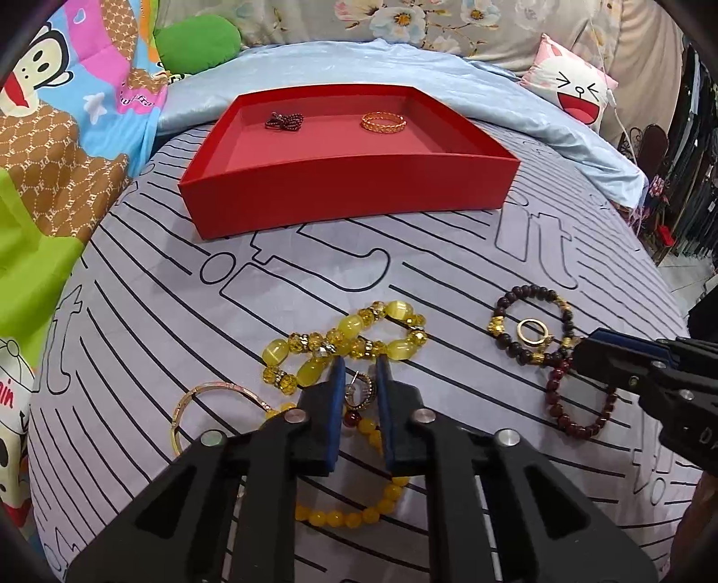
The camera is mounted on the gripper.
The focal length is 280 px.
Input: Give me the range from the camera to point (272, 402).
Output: Close to 0.118 meters.
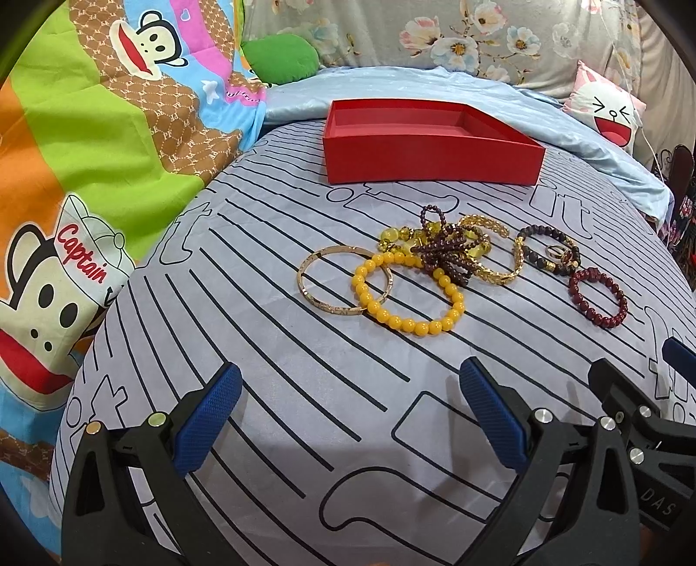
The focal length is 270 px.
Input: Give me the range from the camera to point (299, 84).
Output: Close to 0.719 meters.
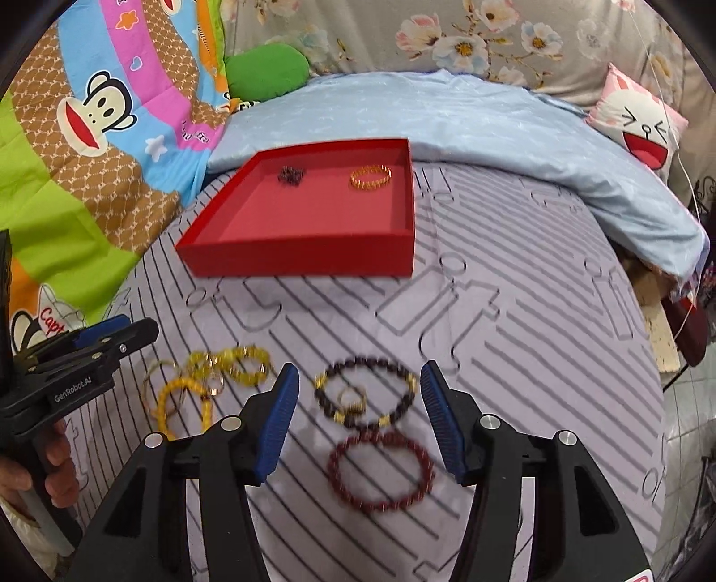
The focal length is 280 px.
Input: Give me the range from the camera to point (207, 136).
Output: Close to 0.508 meters.
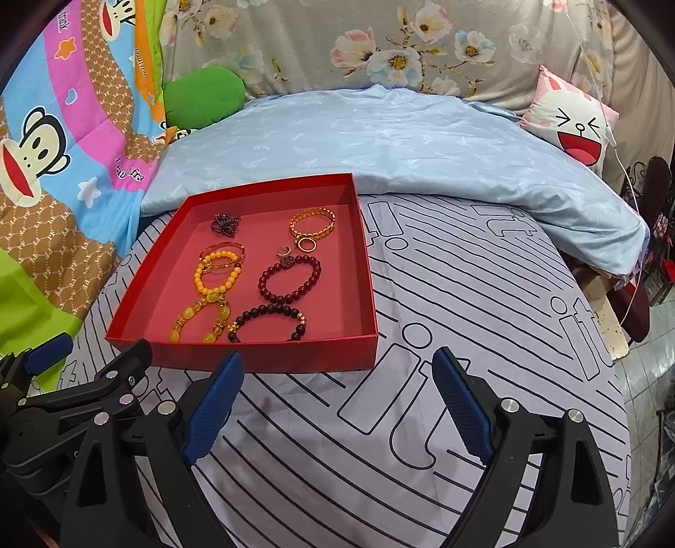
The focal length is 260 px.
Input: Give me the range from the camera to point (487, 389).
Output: Close to 0.078 meters.
